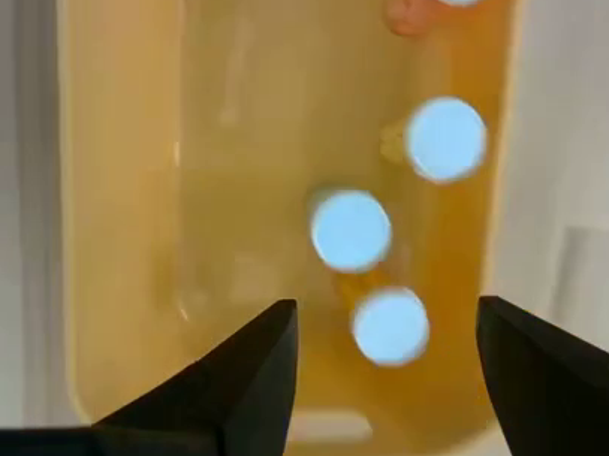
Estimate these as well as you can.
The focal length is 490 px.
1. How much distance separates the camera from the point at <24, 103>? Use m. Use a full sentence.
The estimated depth of the point at <24, 103> from the camera is 0.209 m.
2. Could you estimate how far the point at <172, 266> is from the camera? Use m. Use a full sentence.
From the lens, the point at <172, 266> is about 0.219 m away.
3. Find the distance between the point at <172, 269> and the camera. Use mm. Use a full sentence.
The estimated depth of the point at <172, 269> from the camera is 219 mm.
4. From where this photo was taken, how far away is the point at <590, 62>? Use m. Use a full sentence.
Measured from the camera, the point at <590, 62> is 0.221 m away.
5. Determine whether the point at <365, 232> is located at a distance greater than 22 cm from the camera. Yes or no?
No.
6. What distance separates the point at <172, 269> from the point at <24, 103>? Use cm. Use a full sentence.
Measured point to point, the point at <172, 269> and the point at <24, 103> are 8.8 cm apart.
